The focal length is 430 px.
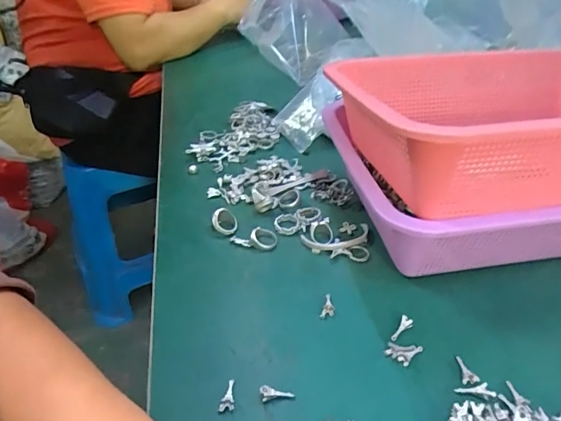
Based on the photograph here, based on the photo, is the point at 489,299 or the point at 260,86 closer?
the point at 489,299

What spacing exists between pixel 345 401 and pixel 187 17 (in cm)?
73.4

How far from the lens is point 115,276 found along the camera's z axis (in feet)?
3.797

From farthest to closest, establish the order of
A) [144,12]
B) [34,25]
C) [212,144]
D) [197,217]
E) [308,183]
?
[34,25]
[144,12]
[212,144]
[308,183]
[197,217]

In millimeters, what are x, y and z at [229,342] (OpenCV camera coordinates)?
(-37, 95, 308)

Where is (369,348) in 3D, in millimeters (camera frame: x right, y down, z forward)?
(63, 98, 303)

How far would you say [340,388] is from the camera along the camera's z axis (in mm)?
279

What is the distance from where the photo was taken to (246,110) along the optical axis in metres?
0.598

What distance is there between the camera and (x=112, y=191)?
1085 millimetres

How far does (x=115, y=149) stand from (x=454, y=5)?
0.714 metres

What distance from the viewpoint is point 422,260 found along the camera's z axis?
1.073 ft

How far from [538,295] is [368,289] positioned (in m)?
0.132

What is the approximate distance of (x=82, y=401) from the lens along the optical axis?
0.211 metres

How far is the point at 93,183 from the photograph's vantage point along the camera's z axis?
41.44 inches

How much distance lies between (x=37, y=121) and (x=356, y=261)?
0.759 m

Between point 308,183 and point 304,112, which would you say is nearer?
point 308,183

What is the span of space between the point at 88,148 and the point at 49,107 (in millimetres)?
112

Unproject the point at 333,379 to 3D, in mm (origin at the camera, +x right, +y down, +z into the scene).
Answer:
(36, 113, 286)

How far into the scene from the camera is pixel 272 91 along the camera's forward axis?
742mm

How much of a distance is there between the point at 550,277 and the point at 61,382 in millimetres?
359

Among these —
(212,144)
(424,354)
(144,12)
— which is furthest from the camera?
(144,12)

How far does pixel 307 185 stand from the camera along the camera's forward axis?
46.3cm

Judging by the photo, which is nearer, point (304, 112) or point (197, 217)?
point (197, 217)
